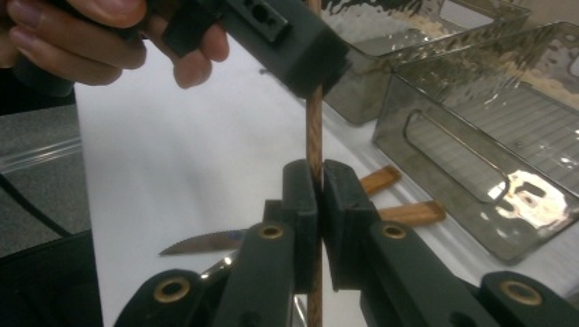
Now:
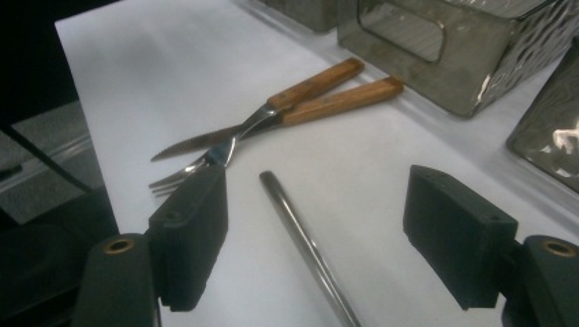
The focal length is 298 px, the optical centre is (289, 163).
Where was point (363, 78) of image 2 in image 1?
[399, 190]
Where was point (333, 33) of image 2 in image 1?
[368, 129]
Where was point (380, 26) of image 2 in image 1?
[427, 146]
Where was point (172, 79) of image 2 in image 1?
[193, 148]
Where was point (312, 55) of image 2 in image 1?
[344, 149]
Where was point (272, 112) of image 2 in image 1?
hidden
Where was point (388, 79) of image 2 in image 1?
[430, 204]
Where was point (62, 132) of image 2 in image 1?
[38, 135]
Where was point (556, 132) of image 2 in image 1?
out of view
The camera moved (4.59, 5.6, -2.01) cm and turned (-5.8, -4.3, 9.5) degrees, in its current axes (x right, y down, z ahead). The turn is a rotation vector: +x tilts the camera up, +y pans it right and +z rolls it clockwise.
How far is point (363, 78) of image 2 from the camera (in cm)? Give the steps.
In image 1: (399, 190)
Lens distortion: small
Corrected for the turn = (399, 190) rotated by (5.8, 4.3, -9.5) degrees = (426, 139)
Shift in x = 426 - 363 = 63 px
Pixels from centre = 426 - 289 = 137 px
Depth = (focal length * move right - pixels from centre * move ahead) / shift = (298 * 4.59 - 137 * (-2.01)) / 63 = (1367.82 - (-275.37)) / 63 = 1643.19 / 63 = 26.1 cm
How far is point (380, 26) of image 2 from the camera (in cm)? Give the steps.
In image 1: (427, 146)
Lens distortion: small
Corrected for the turn = (427, 146) rotated by (5.8, 4.3, -9.5) degrees = (450, 88)
Shift in x = 450 - 380 = 70 px
Pixels from centre = 450 - 289 = 161 px
Depth = (focal length * move right - pixels from centre * move ahead) / shift = (298 * 4.59 - 161 * (-2.01)) / 70 = (1367.82 - (-323.61)) / 70 = 1691.43 / 70 = 24.2 cm
